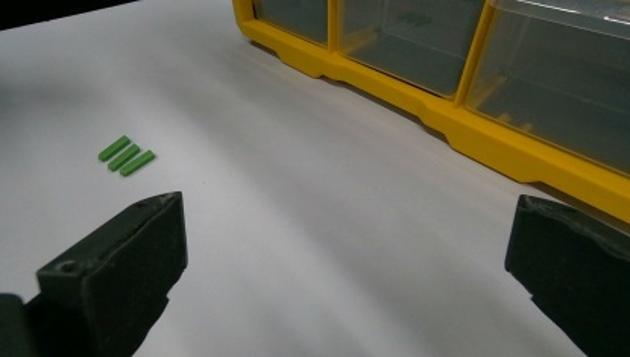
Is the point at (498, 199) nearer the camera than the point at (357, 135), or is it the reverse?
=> point at (498, 199)
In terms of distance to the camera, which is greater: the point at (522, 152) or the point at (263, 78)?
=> point at (263, 78)
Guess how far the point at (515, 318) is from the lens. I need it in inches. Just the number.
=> 5.8
